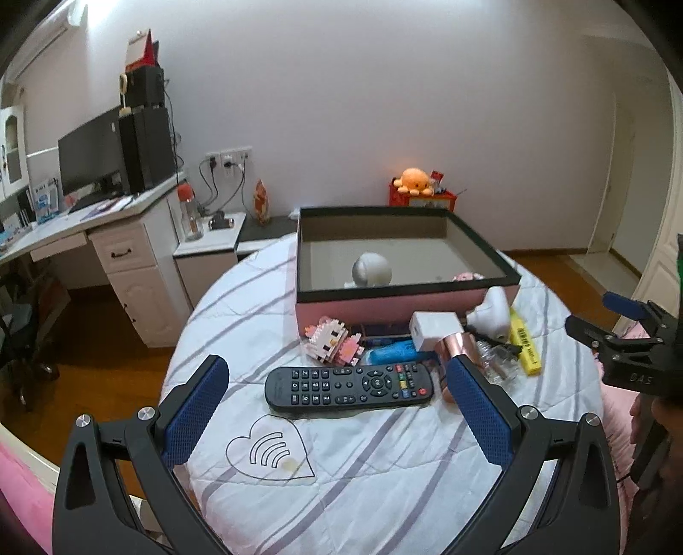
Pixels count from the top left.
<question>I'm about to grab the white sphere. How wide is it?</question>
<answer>4.2 cm</answer>
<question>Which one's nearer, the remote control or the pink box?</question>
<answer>the remote control</answer>
